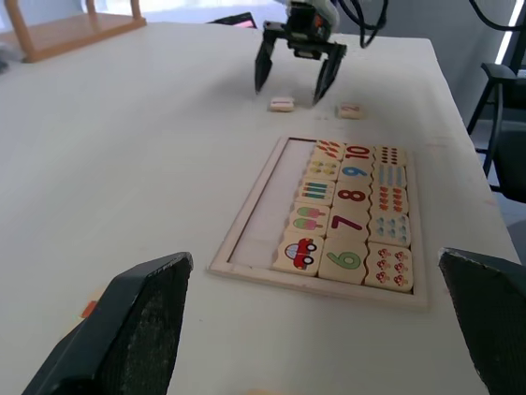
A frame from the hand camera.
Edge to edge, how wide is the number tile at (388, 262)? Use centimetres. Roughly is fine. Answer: Maybe 3 cm.
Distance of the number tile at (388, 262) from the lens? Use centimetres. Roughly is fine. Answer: Around 23 cm.
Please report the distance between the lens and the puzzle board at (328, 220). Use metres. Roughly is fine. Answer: Its depth is about 0.26 m.
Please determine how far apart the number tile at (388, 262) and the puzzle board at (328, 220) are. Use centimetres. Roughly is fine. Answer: Close to 5 cm.
